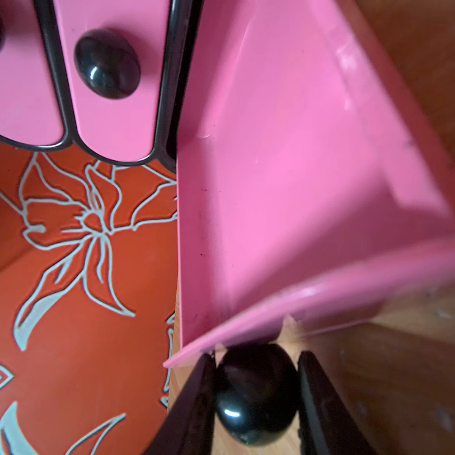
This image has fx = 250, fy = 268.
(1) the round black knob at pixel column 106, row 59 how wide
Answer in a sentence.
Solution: The physical width of the round black knob at pixel column 106, row 59 comes out to 2.8 cm.
